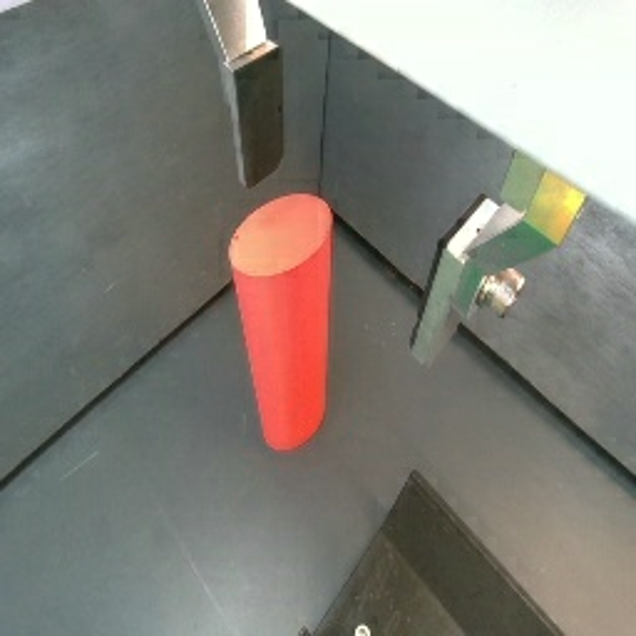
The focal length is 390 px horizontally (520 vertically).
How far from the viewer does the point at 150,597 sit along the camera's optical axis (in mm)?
252

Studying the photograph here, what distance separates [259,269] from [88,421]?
21.8cm

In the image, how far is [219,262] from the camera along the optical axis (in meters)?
0.357

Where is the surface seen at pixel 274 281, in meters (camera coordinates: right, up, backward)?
(-0.016, 0.013, -0.177)

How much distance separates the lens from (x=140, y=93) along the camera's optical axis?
316mm

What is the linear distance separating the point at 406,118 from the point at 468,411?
20.8cm

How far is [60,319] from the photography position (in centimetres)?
29.4

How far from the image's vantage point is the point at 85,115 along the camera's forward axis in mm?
297

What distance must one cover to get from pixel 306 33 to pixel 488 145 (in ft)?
0.644

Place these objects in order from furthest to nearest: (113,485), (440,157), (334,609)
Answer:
(440,157) → (113,485) → (334,609)

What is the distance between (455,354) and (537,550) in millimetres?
124

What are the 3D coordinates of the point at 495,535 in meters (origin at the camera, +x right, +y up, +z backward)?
(0.128, -0.112, -0.267)

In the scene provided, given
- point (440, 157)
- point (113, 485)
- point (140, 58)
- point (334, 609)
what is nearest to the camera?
point (334, 609)

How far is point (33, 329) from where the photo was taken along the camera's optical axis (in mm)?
285

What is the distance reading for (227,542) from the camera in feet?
0.875

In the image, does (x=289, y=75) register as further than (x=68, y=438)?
Yes

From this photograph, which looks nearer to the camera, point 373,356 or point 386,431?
point 386,431

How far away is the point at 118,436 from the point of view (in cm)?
30.3

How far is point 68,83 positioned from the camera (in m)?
0.291

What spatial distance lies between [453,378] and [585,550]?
122mm

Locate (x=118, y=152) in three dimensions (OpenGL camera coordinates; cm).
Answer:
(-15.4, 10.1, -31.0)

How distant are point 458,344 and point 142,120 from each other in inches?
11.89

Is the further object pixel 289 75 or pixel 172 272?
pixel 289 75
